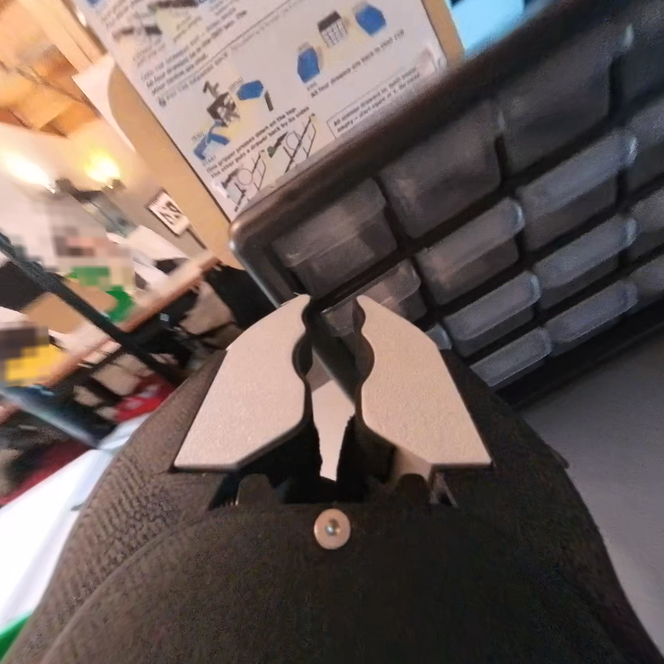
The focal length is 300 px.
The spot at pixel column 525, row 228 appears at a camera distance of 16.0 centimeters.
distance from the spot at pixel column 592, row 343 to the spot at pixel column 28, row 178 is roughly 550.0 centimeters
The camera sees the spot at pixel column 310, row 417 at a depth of 7.5 centimeters.
